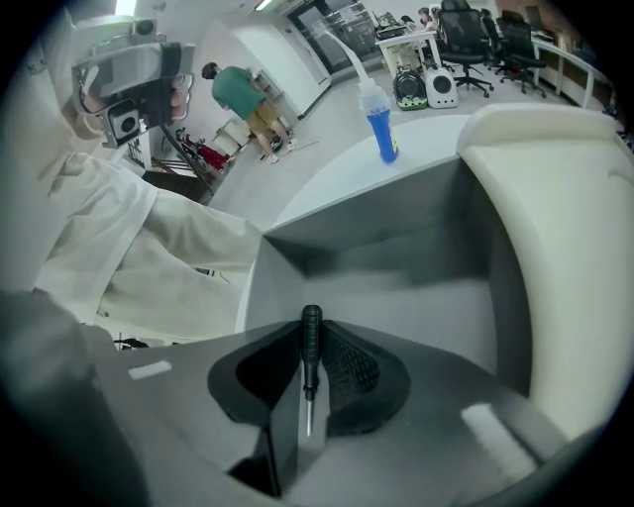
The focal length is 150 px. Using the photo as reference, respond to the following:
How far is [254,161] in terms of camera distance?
259.3 cm

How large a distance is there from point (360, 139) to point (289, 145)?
1.19 meters

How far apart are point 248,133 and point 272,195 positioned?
2460 mm

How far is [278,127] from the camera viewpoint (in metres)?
1.93

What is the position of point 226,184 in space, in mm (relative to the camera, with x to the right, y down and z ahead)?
(-1620, -1163, 2379)

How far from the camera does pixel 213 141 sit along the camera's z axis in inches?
101.37

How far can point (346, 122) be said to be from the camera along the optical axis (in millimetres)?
1548

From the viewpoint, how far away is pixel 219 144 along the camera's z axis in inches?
104.39

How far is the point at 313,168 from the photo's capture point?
1.45 meters

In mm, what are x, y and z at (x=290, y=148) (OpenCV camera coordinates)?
(-354, -1480, 1947)

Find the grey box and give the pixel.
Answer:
[396, 258]

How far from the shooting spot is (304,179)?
1450 mm

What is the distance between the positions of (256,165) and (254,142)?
56.6 centimetres

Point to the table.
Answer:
(337, 179)

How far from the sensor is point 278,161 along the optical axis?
6.461 feet

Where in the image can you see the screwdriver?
(309, 348)
